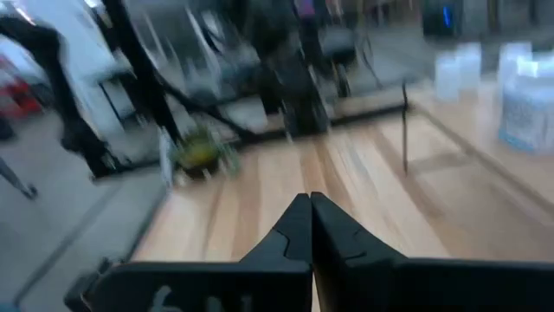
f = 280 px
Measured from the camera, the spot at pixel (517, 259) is 13.6 inches away.
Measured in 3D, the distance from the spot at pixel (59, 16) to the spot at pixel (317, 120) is 123.8 inches.
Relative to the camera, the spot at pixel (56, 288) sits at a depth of 57.5 inches.
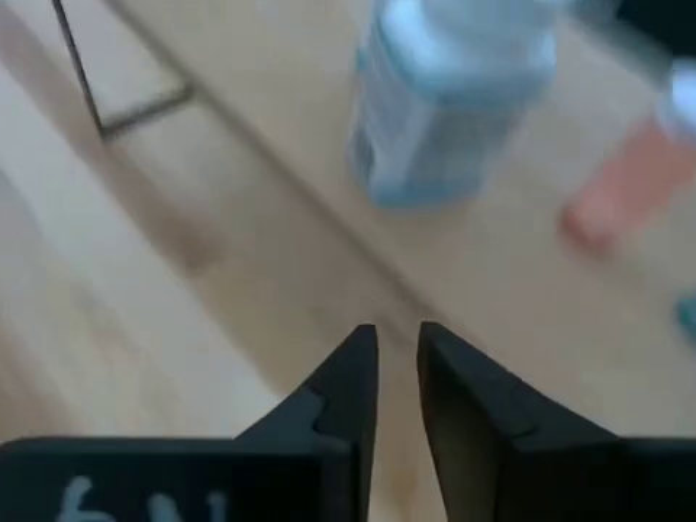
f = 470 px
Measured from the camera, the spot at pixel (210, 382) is 10.9 inches away.
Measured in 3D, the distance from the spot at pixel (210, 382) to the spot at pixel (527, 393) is 9.3 inches.
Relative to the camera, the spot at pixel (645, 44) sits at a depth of 82.7 inches.
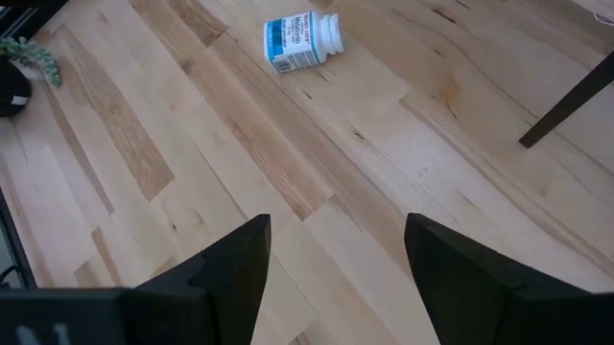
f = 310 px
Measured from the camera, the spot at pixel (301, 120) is 13.7 inches away.
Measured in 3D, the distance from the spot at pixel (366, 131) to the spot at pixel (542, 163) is 6.3 inches.
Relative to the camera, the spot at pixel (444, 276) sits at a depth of 3.2 inches.
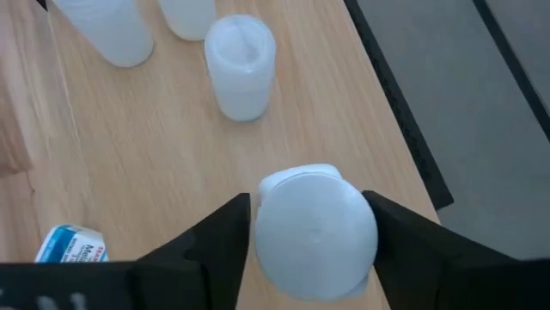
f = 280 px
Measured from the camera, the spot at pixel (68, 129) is 12.1 inches away.
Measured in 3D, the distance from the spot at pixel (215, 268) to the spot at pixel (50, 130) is 13.4 inches.
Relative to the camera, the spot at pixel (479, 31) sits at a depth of 53.8 inches.
